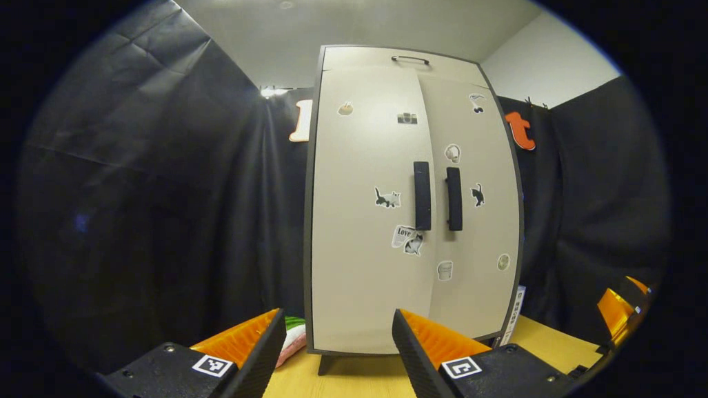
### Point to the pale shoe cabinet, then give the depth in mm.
(411, 205), 382 millimetres

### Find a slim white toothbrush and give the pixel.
I don't see any slim white toothbrush in this image.

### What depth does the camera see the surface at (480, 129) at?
458 millimetres

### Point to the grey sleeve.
There isn't a grey sleeve in this view.

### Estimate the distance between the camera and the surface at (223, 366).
50 millimetres

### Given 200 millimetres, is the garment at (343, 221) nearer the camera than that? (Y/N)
I can't tell, because I don't see any garment.

